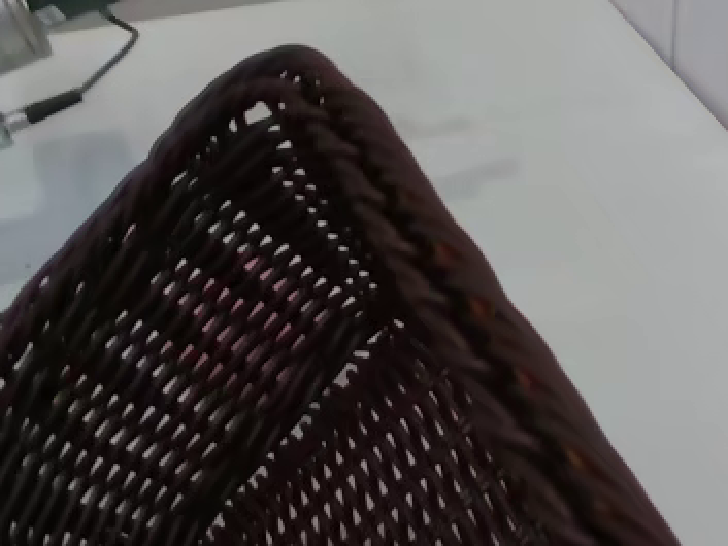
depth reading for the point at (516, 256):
60.9 centimeters
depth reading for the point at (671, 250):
60.0 centimeters
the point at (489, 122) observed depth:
71.9 centimeters
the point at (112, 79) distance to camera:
81.2 centimeters
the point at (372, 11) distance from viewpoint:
86.2 centimeters
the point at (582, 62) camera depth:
77.1 centimeters
